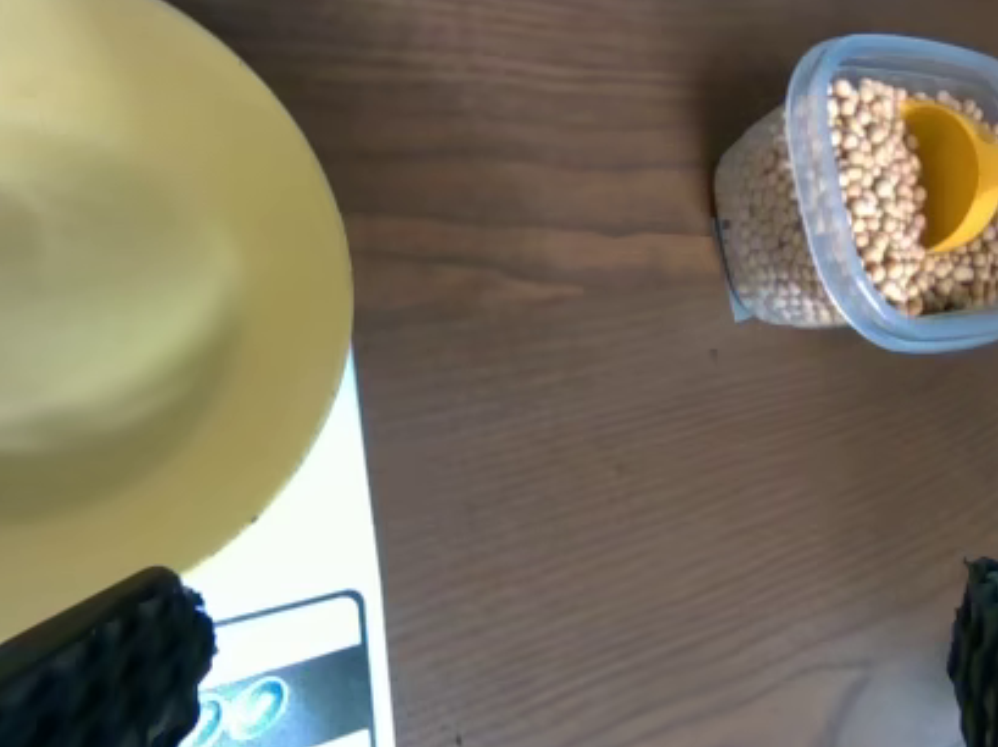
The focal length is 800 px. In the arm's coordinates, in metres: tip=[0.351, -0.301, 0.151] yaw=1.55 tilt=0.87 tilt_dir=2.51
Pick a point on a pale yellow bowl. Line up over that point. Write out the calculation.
Pale yellow bowl: pixel (76, 262)
Spot straight below the gripper: (292, 565)
Error right in the image ≈ -0.056 m
Error up in the image ≈ 0.065 m
Image right, in the arm's axes = (cos(yaw), sin(yaw)) = (cos(1.55), sin(1.55)) = (0.021, 1.000)
Image up, in the arm's axes = (-sin(yaw), cos(yaw)) = (-1.000, 0.021)
Move = error right × image right + error up × image up = -0.056 × (0.021, 1.000) + 0.065 × (-1.000, 0.021) = (-0.066, -0.055) m
New position = tip + move = (0.351, -0.301) + (-0.066, -0.055) = (0.285, -0.356) m
Distance to move = √((-0.066)² + (-0.055)²) = 0.086 m
Lined up before the move (within 0.02 m)? 0.086 ≥ 0.02, so no
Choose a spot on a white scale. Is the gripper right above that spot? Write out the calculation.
White scale: pixel (294, 692)
Spot straight below the gripper: (292, 565)
Error right in the image ≈ 0.005 m
Error up in the image ≈ -0.032 m
Image right, in the arm's axes = (cos(yaw), sin(yaw)) = (cos(1.55), sin(1.55)) = (0.021, 1.000)
Image up, in the arm's axes = (-sin(yaw), cos(yaw)) = (-1.000, 0.021)
Move = error right × image right + error up × image up = 0.005 × (0.021, 1.000) + (-0.032) × (-1.000, 0.021) = (0.032, 0.004) m
New position = tip + move = (0.351, -0.301) + (0.032, 0.004) = (0.383, -0.297) m
Distance to move = √(0.032² + 0.004²) = 0.032 m
Lined up (within 0.02 m)? 0.032 ≥ 0.02, so no
